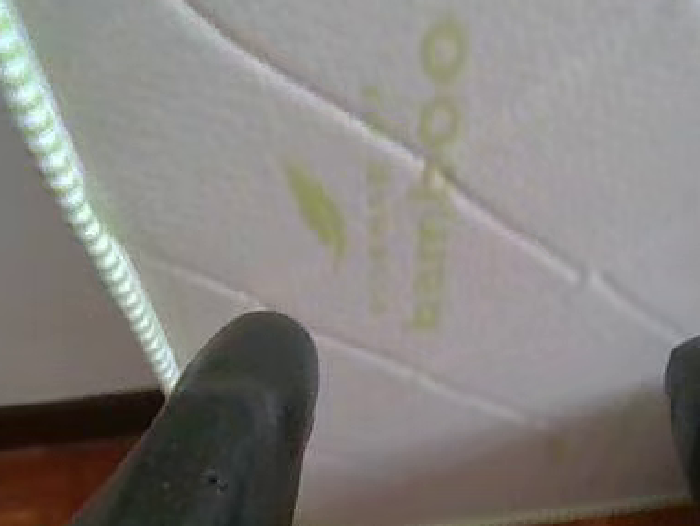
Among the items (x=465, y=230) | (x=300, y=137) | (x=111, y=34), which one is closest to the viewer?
(x=111, y=34)

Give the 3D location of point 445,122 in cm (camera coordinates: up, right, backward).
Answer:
(5.1, 3.5, -27.4)

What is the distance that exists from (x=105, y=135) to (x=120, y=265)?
68 mm

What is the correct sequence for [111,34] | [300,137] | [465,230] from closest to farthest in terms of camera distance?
[111,34]
[300,137]
[465,230]

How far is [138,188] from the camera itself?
30.2 centimetres

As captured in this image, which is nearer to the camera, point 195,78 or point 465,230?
point 195,78

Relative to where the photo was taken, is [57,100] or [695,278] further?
[695,278]

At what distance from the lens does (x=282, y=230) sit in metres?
0.323

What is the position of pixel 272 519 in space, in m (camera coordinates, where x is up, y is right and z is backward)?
(-0.025, -0.008, -0.073)

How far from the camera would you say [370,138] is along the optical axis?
0.920 ft

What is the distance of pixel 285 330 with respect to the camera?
99 mm

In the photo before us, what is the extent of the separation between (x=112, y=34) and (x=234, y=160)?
0.063m

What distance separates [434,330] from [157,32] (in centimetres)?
21.5

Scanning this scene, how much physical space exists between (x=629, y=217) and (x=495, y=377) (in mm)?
157

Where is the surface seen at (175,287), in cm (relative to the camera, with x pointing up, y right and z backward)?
(-1.2, -7.9, -35.5)

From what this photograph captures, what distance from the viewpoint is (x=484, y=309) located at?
38.1 centimetres

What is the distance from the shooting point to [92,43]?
0.247 metres

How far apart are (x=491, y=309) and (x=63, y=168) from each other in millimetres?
209

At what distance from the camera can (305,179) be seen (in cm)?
29.8

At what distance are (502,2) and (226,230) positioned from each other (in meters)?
0.149

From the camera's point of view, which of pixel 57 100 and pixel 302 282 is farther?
pixel 302 282

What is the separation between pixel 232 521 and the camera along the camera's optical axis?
6.3cm

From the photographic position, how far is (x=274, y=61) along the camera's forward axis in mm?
252
